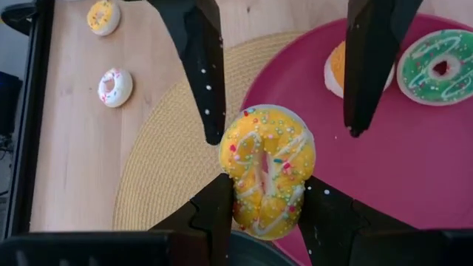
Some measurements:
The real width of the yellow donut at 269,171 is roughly 0.033 m.
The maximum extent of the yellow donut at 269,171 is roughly 0.049 m.
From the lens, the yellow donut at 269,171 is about 0.088 m away.
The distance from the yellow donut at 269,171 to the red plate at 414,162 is 0.140 m.
